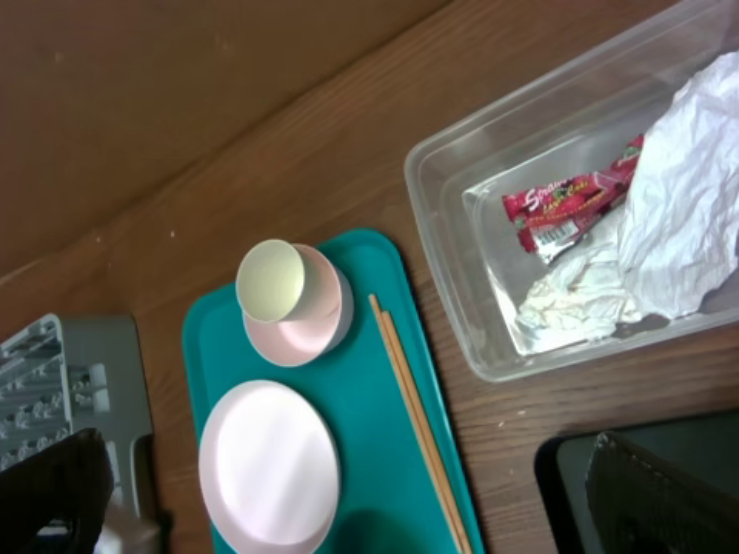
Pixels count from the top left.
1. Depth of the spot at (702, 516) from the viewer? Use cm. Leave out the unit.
6.7
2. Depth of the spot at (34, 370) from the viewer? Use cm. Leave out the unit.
68.0
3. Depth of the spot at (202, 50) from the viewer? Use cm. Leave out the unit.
47.4
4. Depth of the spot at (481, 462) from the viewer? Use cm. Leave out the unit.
43.5
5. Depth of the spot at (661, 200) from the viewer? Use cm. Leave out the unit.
34.8
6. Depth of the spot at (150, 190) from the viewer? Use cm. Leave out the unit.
68.7
